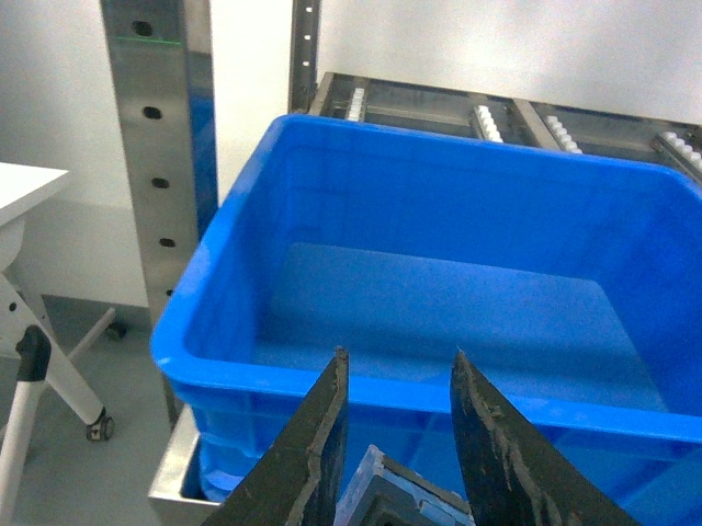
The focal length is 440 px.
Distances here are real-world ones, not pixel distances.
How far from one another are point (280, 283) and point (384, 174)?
0.528ft

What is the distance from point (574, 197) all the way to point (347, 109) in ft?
1.905

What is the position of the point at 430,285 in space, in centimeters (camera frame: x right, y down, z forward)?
(8.2, 1.0, 50.8)

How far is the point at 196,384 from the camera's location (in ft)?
0.648

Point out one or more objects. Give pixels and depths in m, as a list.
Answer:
- blue box [329, 191]: 0.484 m

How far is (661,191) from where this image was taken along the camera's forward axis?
45.8cm

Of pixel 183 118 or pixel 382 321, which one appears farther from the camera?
pixel 382 321

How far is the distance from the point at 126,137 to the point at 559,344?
1.444 feet

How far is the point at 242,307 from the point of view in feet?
1.135

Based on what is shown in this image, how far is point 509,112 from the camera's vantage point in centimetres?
98.7

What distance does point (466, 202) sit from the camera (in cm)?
48.5

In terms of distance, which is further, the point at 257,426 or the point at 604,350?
the point at 604,350

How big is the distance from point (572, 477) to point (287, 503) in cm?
4.2

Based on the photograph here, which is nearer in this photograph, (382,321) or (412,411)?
(412,411)

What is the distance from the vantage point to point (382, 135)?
1.448ft

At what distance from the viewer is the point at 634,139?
1058 mm

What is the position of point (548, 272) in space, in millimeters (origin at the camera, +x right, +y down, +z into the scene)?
(233, -6, 541)

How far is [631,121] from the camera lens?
3.418 feet
